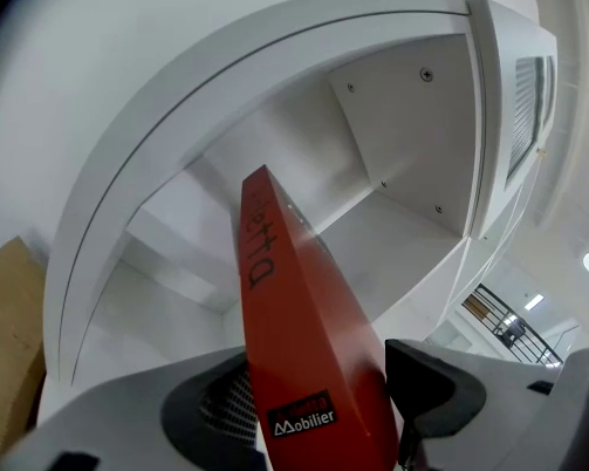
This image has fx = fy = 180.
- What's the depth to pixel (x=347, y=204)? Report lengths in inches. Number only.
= 15.5
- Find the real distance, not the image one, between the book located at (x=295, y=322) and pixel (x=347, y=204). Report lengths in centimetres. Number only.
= 36.8
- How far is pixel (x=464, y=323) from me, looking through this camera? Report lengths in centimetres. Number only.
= 243.1
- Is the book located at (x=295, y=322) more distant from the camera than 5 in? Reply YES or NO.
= NO.
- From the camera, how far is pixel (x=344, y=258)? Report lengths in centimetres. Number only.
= 30.2
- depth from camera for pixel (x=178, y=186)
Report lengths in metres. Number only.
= 0.267
